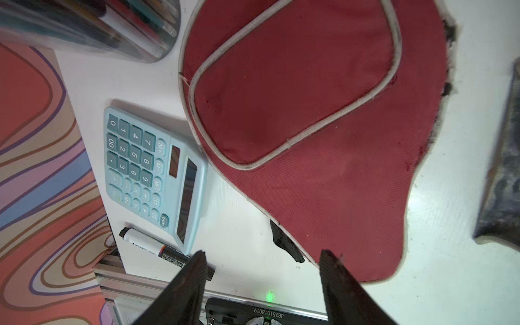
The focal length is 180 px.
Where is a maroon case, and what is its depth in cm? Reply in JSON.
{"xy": [323, 112], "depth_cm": 16.2}
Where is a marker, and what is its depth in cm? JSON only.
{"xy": [151, 245], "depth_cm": 26.4}
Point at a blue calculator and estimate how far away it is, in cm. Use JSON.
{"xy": [151, 174], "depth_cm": 20.6}
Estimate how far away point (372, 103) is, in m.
0.152
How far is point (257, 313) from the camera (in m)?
0.272
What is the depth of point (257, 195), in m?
0.207
